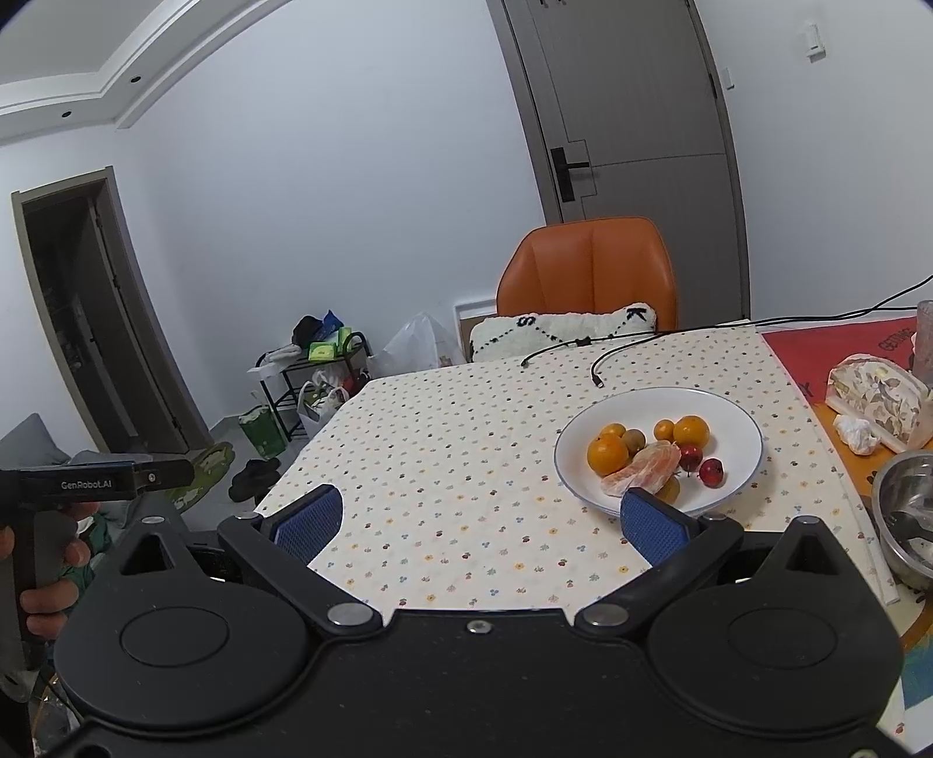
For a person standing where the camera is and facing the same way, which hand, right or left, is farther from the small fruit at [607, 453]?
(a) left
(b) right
(a)
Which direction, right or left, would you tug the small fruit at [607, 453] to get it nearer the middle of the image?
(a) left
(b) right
(a)
